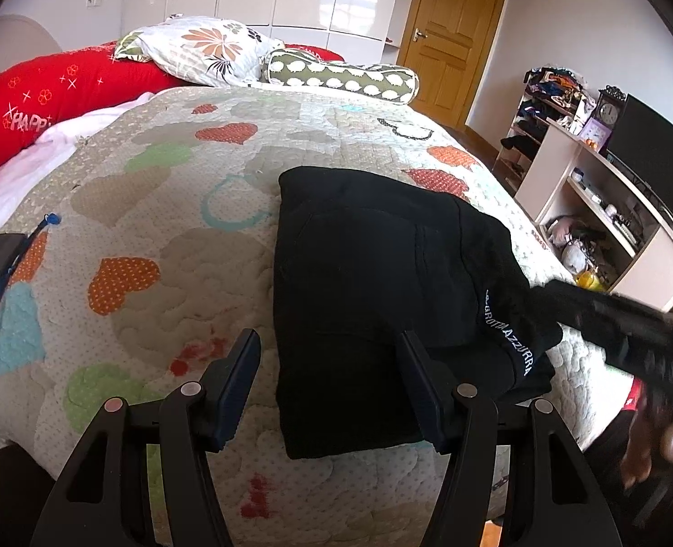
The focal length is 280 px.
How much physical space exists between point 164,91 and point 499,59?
10.342 ft

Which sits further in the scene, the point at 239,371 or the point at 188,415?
the point at 239,371

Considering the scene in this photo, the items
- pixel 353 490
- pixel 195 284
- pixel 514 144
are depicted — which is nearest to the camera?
pixel 353 490

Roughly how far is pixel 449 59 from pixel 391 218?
3.181 meters

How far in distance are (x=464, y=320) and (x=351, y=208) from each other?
0.101m

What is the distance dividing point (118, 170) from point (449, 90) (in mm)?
3260

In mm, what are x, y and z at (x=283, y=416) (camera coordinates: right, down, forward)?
(-23, 64, 111)

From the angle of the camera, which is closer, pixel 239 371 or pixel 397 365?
pixel 239 371

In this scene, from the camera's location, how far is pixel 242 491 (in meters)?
0.099

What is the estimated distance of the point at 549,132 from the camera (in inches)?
44.82

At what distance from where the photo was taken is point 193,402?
6.6cm

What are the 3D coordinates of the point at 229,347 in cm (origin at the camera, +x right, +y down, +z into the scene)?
(-6.0, 4.2, 14.5)

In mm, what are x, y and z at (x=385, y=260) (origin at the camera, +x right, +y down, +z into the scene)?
(28, -7, 161)

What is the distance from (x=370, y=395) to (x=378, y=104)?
2.201 ft

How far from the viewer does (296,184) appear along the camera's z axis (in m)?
0.202

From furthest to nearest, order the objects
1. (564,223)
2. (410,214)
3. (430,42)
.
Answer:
(430,42), (564,223), (410,214)

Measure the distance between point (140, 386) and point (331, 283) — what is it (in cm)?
12.3

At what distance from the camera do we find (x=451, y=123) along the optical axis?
2743 millimetres

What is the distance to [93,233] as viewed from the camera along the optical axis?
177 mm

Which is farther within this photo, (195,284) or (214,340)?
(195,284)

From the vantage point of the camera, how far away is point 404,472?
0.385 ft

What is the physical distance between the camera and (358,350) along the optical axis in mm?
127

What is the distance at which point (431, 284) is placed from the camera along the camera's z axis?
0.525ft
